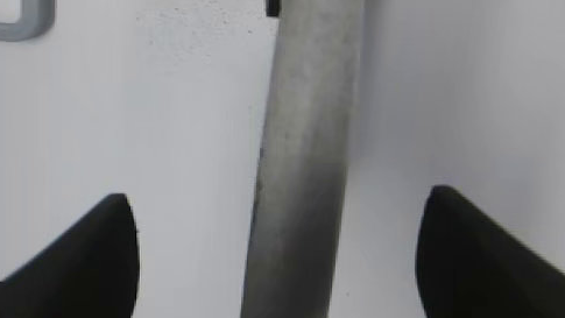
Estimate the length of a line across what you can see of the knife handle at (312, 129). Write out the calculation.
True size ≈ 1.7 cm
Opposite edges: (265, 123), (349, 135)
Apparent size = √((349 - 265)² + (135 - 123)²) = 85 px
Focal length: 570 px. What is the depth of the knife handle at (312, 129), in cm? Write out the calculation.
Depth = focal length × true size / apparent size = 570 × 1.7 / 85 = 11.4 cm
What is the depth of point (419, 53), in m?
0.254
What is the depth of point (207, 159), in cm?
26.4
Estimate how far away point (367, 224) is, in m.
0.280
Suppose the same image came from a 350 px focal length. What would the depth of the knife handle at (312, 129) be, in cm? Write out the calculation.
Depth = focal length × true size / apparent size = 350 × 1.7 / 85 = 7.0 cm
